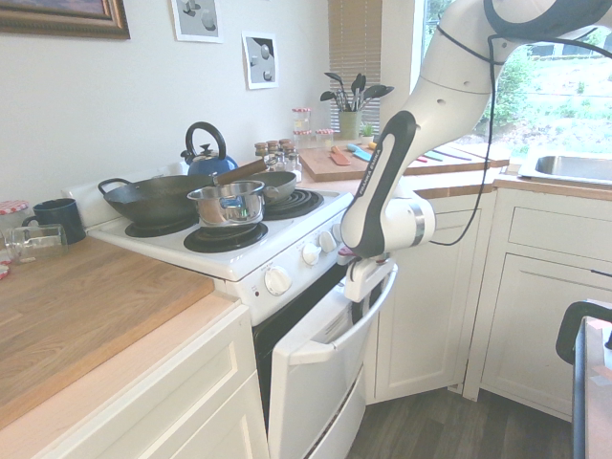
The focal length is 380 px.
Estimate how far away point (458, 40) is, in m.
0.503
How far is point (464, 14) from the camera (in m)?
0.493
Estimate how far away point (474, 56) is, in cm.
50.3
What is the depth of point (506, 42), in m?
0.492
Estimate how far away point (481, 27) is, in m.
0.488
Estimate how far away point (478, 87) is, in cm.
52.5
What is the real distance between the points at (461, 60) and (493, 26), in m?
0.052
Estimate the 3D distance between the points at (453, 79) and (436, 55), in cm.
4.3
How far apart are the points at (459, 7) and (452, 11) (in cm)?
1.0
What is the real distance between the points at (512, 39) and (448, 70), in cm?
8.1
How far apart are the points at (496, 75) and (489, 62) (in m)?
0.031
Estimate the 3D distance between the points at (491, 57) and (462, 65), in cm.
3.7
